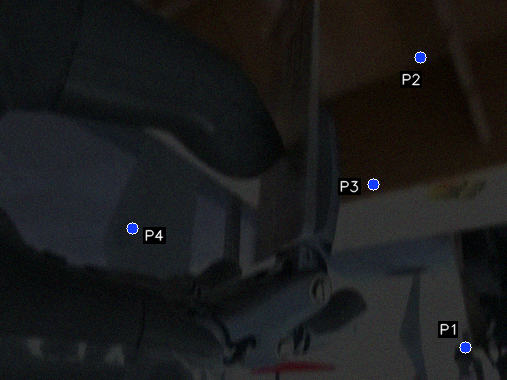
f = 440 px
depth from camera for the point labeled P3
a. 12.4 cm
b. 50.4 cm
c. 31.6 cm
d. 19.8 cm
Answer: d
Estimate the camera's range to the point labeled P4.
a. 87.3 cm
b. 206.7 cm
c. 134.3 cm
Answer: c
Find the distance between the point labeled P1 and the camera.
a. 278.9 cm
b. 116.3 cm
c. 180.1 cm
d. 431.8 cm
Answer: c
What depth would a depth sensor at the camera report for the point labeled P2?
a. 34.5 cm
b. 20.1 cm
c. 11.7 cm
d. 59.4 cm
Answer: b
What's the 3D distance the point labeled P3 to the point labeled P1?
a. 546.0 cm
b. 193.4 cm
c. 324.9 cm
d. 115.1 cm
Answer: b
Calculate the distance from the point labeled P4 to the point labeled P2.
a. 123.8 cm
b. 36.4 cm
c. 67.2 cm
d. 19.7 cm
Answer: a
